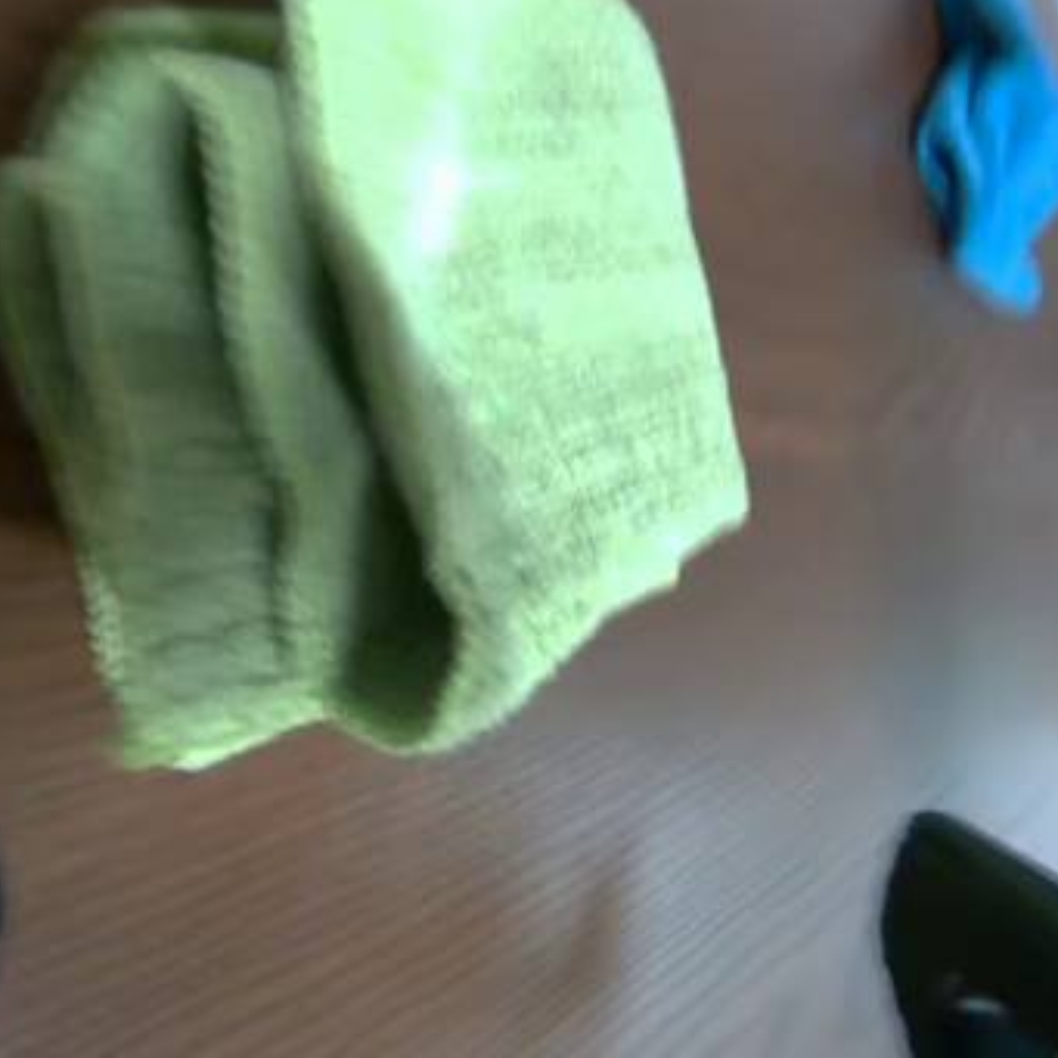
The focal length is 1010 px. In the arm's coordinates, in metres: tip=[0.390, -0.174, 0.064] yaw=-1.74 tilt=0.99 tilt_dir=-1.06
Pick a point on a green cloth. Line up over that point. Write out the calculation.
Green cloth: pixel (349, 308)
Spot straight below the gripper: (27, 767)
Gap right in the picture ~ 0.012 m
Gap up in the picture ~ 0.060 m
Picture right, in the arm's axes = (cos(yaw), sin(yaw)) = (cos(-1.74), sin(-1.74)) = (-0.168, -0.986)
Picture up, in the arm's axes = (-sin(yaw), cos(yaw)) = (0.986, -0.168)
Move = gap right * picture right + gap up * picture up = 0.012 * (-0.168, -0.986) + 0.060 * (0.986, -0.168) = (0.057, -0.022) m
New position = tip + move = (0.390, -0.174) + (0.057, -0.022) = (0.447, -0.196) m
Length of the move = sqrt(0.057**2 + (-0.022)**2) = 0.061 m
Already lined up (within 0.02 m)? 0.061 >= 0.02, so no
